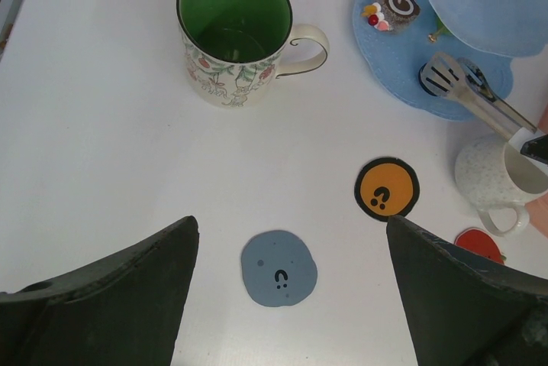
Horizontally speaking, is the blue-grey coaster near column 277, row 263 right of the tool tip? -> no
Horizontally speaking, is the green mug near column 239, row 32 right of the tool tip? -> no
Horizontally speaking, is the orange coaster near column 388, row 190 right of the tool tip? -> yes
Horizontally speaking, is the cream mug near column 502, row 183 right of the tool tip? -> yes
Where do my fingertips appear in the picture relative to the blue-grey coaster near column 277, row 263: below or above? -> above
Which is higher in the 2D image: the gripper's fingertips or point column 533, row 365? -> the gripper's fingertips
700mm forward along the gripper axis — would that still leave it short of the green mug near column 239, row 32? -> no
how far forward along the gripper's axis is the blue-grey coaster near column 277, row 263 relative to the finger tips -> 0.085m
